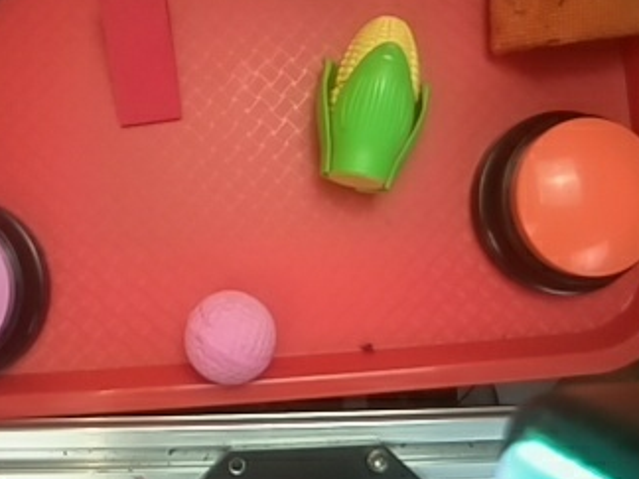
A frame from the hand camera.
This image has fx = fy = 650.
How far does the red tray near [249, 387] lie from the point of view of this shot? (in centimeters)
Approx. 28.6 cm
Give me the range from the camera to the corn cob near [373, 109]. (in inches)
Approx. 10.7 in
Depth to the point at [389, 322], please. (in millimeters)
Approx. 311 mm
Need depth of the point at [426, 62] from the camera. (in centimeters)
Approx. 32.2 cm
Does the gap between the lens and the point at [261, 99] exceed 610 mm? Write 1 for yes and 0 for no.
0
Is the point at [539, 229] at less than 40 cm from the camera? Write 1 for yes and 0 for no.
1
